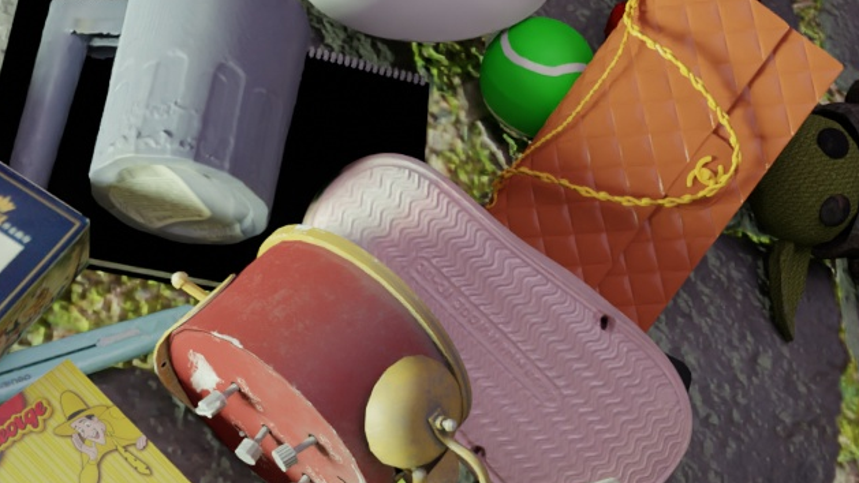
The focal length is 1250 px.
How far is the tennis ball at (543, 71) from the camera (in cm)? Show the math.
Endpoints: (569, 25), (497, 121)
Physical size: about 6.6 cm
Size in pixels = sqrt((569 - 497)^2 + (121 - 25)^2) = 120 px
Depth = focal length * physical size / size in pixels = 1250 * 6.6 / 120 = 68.8 cm
